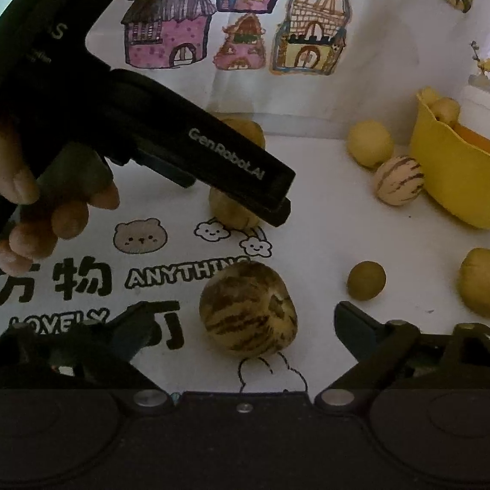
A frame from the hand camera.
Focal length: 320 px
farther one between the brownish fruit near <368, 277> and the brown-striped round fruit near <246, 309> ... The brownish fruit
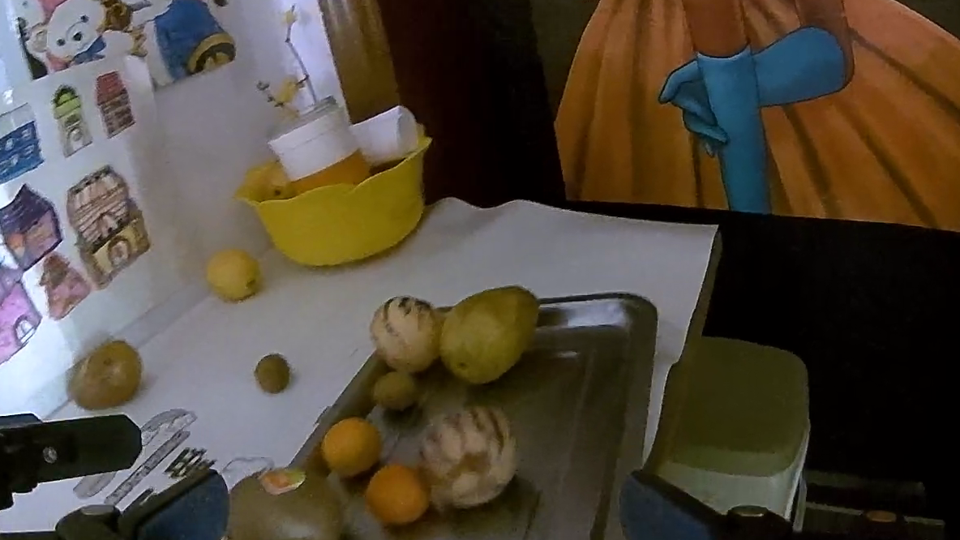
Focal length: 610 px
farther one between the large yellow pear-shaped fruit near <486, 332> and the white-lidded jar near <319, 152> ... The white-lidded jar
